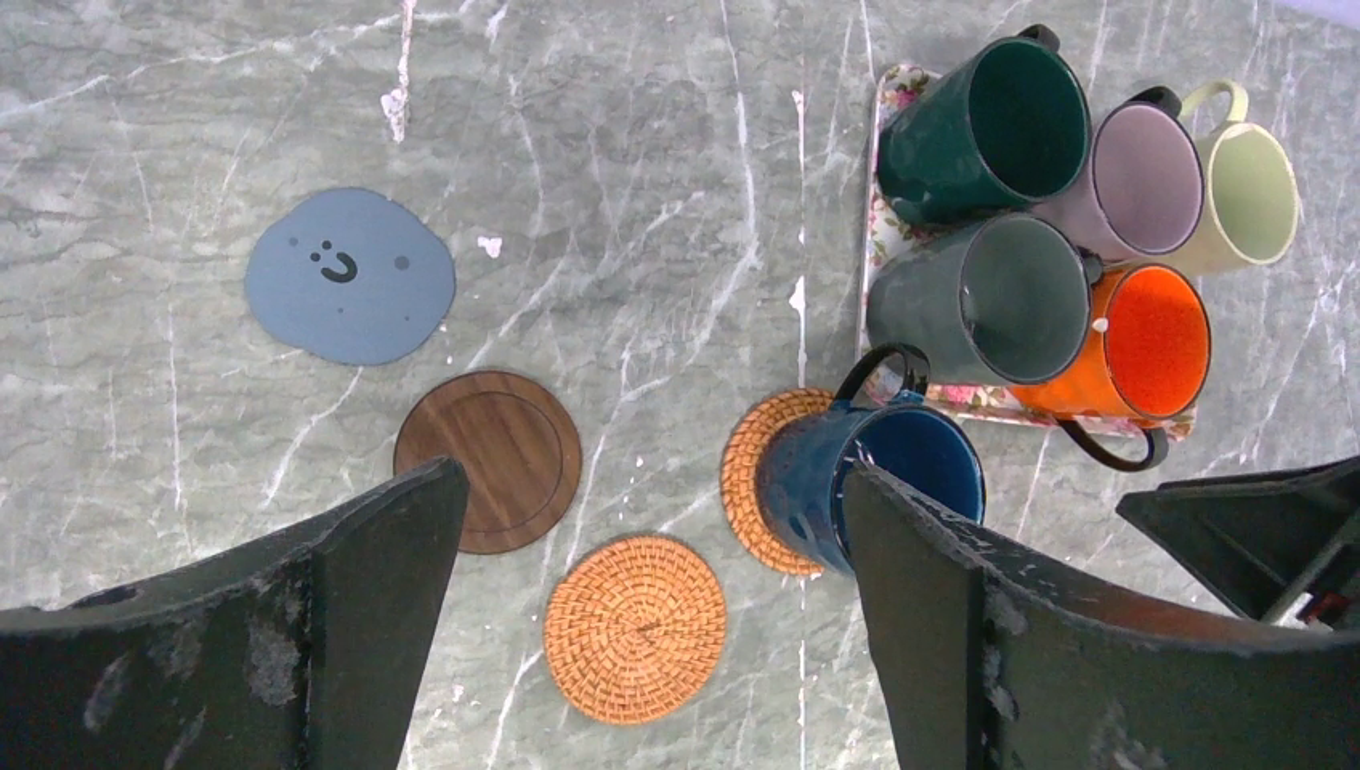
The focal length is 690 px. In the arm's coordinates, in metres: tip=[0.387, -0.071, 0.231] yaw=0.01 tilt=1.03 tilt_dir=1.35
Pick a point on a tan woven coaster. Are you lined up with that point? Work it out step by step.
Tan woven coaster: at (635, 624)
Spot straight below the gripper: (514, 462)
Offset right in the image ≈ 0.066 m
Offset up in the image ≈ -0.085 m
Image right, in the arm's axes = (cos(yaw), sin(yaw)) = (cos(0.01), sin(0.01)) = (1.000, 0.010)
Image up, in the arm's axes = (-sin(yaw), cos(yaw)) = (-0.010, 1.000)
Move = offset right × image right + offset up × image up = 0.066 × (1.000, 0.010) + (-0.085) × (-0.010, 1.000) = (0.067, -0.084) m
Goal = tip + move = (0.387, -0.071) + (0.067, -0.084) = (0.454, -0.155) m
Distance to move = √(0.067² + (-0.084)²) = 0.107 m
Lined up (within 0.02 m)? 0.107 ≥ 0.02, so no
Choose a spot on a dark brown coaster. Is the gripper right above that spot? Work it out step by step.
Dark brown coaster: at (488, 421)
Spot straight below the gripper: (514, 462)
Offset right in the image ≈ -0.014 m
Offset up in the image ≈ 0.020 m
Image right, in the arm's axes = (cos(yaw), sin(yaw)) = (cos(0.01), sin(0.01)) = (1.000, 0.010)
Image up, in the arm's axes = (-sin(yaw), cos(yaw)) = (-0.010, 1.000)
Move = offset right × image right + offset up × image up = -0.014 × (1.000, 0.010) + 0.020 × (-0.010, 1.000) = (-0.014, 0.020) m
Goal = tip + move = (0.387, -0.071) + (-0.014, 0.020) = (0.373, -0.051) m
Distance to move = √((-0.014)² + 0.020²) = 0.024 m
Lined up (within 0.02 m)? 0.024 ≥ 0.02, so no
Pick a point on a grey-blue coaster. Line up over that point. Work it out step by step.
Grey-blue coaster: at (352, 281)
Spot straight below the gripper: (514, 462)
Offset right in the image ≈ -0.079 m
Offset up in the image ≈ 0.085 m
Image right, in the arm's axes = (cos(yaw), sin(yaw)) = (cos(0.01), sin(0.01)) = (1.000, 0.010)
Image up, in the arm's axes = (-sin(yaw), cos(yaw)) = (-0.010, 1.000)
Move = offset right × image right + offset up × image up = -0.079 × (1.000, 0.010) + 0.085 × (-0.010, 1.000) = (-0.080, 0.084) m
Goal = tip + move = (0.387, -0.071) + (-0.080, 0.084) = (0.307, 0.013) m
Distance to move = √((-0.080)² + 0.084²) = 0.116 m
Lined up to begin with (within 0.02 m)? 0.116 ≥ 0.02, so no
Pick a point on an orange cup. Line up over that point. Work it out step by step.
Orange cup: at (1136, 377)
Spot straight below the gripper: (514, 462)
Offset right in the image ≈ 0.353 m
Offset up in the image ≈ 0.053 m
Image right, in the arm's axes = (cos(yaw), sin(yaw)) = (cos(0.01), sin(0.01)) = (1.000, 0.010)
Image up, in the arm's axes = (-sin(yaw), cos(yaw)) = (-0.010, 1.000)
Move = offset right × image right + offset up × image up = 0.353 × (1.000, 0.010) + 0.053 × (-0.010, 1.000) = (0.352, 0.057) m
Goal = tip + move = (0.387, -0.071) + (0.352, 0.057) = (0.739, -0.014) m
Distance to move = √(0.352² + 0.057²) = 0.357 m
Lined up to begin with (within 0.02 m)? 0.357 ≥ 0.02, so no
